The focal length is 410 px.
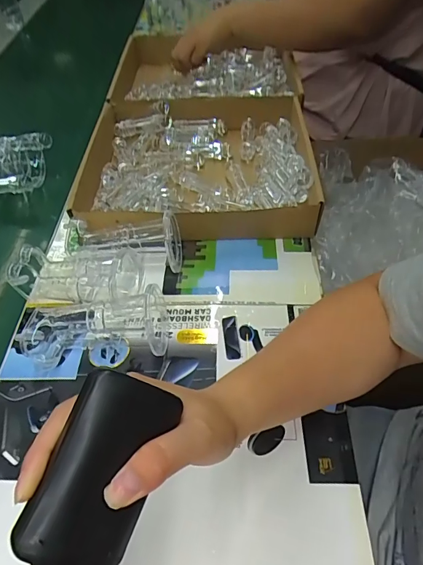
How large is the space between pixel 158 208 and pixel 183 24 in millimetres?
742

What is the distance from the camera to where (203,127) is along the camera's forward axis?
2.167ft

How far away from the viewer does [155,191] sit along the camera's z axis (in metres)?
0.549

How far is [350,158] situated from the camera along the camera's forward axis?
0.783 m

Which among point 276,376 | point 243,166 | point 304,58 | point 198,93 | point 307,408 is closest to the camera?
point 276,376

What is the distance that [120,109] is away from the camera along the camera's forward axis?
0.678m

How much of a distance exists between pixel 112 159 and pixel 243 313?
34.5 centimetres

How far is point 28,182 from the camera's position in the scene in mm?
583

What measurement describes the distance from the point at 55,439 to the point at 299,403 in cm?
18.7

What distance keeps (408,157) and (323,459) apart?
638 mm

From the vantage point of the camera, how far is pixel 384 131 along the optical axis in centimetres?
92.2

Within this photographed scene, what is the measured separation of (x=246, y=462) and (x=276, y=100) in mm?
555

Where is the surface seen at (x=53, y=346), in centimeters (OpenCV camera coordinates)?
(-15.9, 6.4, 41.3)

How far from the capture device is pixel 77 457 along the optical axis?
0.192 metres

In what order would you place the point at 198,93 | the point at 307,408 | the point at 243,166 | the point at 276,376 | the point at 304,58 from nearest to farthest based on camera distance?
the point at 276,376 → the point at 307,408 → the point at 243,166 → the point at 198,93 → the point at 304,58

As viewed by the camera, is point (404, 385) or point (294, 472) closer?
point (294, 472)

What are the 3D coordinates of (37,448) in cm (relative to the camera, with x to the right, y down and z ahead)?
(-8.3, 7.9, 19.6)

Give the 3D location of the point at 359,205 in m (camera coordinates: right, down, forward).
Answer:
(0.261, -0.136, 0.724)

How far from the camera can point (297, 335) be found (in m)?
0.337

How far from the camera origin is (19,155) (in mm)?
604

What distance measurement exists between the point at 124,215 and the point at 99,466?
34.1cm

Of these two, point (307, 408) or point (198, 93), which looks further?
point (198, 93)

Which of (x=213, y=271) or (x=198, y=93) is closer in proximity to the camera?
(x=213, y=271)
